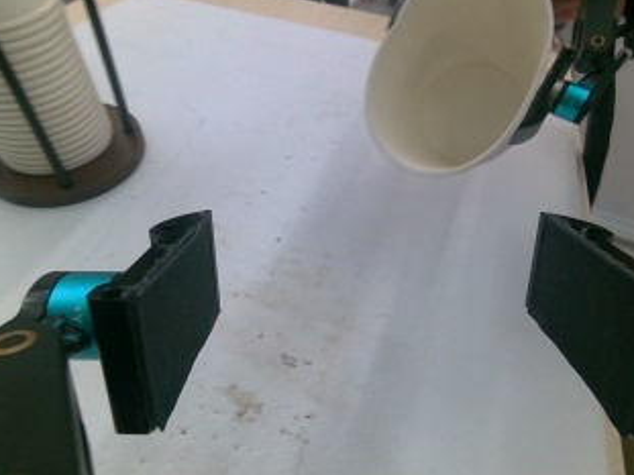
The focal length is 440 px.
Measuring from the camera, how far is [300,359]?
23.3 cm

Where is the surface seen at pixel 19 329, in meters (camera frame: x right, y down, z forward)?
(-0.044, 0.014, 0.067)

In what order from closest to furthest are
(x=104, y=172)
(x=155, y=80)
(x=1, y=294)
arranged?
(x=1, y=294)
(x=104, y=172)
(x=155, y=80)

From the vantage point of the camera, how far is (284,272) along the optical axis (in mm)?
269

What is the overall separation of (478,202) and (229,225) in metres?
0.178

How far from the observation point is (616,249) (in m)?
0.081

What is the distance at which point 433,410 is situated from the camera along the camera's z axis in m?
0.219

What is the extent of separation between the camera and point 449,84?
22.6cm

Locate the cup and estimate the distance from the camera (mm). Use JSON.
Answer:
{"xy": [461, 76], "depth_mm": 224}

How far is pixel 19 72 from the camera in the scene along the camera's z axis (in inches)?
9.66

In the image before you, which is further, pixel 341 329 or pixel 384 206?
pixel 384 206

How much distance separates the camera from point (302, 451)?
20.4 centimetres

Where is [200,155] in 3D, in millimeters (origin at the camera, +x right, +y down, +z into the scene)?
(-87, -61, 336)

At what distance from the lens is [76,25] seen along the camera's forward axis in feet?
1.512

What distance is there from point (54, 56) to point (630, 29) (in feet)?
0.965

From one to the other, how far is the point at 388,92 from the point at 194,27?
0.336 m

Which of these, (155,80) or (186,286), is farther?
(155,80)

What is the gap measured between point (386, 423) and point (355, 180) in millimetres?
175
